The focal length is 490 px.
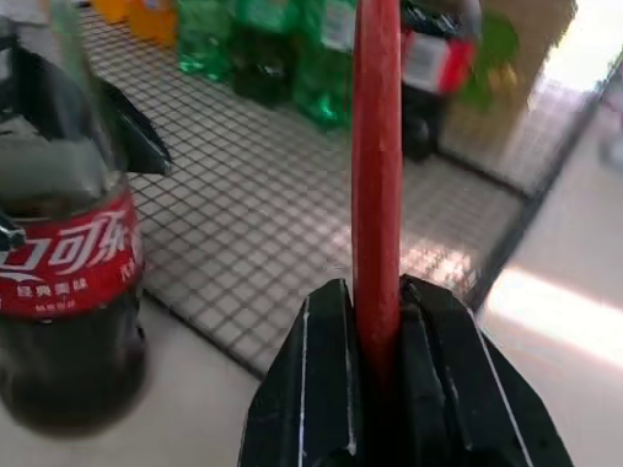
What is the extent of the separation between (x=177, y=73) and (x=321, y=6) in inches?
6.17

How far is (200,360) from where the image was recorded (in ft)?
0.73

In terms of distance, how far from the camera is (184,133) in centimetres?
36.3

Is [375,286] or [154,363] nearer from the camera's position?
[375,286]

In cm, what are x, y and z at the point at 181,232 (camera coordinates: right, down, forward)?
(-7.4, 0.0, 28.0)

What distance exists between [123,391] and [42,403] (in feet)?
0.10

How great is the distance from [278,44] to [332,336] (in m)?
0.35

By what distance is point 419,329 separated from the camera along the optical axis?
0.07m

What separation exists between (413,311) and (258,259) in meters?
0.20

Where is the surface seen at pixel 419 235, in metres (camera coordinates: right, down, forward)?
(0.070, 0.001, 0.314)

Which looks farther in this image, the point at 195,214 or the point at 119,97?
the point at 195,214

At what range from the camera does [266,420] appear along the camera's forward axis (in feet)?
0.20

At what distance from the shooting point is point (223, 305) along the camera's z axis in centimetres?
24.5

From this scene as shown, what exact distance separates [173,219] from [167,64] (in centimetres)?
21.5

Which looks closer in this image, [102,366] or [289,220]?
[102,366]

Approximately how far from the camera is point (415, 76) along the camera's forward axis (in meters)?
0.33

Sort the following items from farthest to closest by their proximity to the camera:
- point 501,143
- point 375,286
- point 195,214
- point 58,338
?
point 501,143
point 195,214
point 58,338
point 375,286

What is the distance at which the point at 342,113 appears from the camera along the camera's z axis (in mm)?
389

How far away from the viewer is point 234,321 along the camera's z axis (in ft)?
0.79

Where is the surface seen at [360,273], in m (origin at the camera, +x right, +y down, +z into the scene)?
(0.007, 0.006, 0.070)

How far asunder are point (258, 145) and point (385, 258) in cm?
31.0

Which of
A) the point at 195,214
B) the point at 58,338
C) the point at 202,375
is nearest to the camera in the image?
the point at 58,338

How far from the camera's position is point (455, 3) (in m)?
0.32
